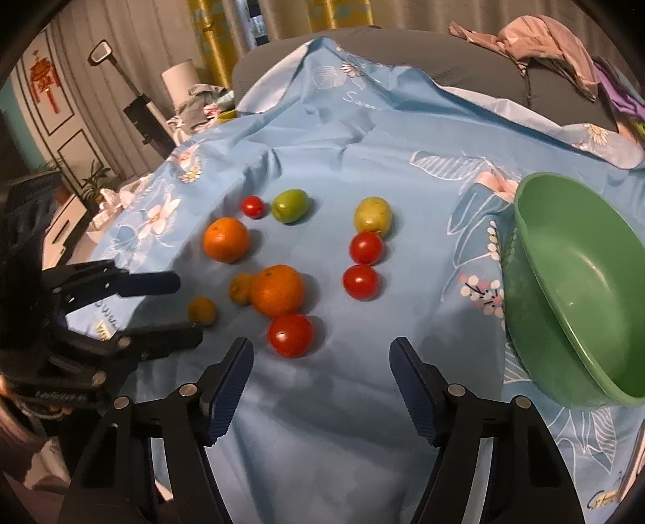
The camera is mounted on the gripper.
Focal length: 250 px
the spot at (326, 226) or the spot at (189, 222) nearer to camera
The spot at (326, 226).
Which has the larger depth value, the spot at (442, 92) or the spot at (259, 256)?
The spot at (442, 92).
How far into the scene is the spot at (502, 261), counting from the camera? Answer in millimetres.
About 149 millimeters.
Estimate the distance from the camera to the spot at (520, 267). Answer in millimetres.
About 115 millimeters.
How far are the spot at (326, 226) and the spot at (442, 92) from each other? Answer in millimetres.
About 418 millimeters.
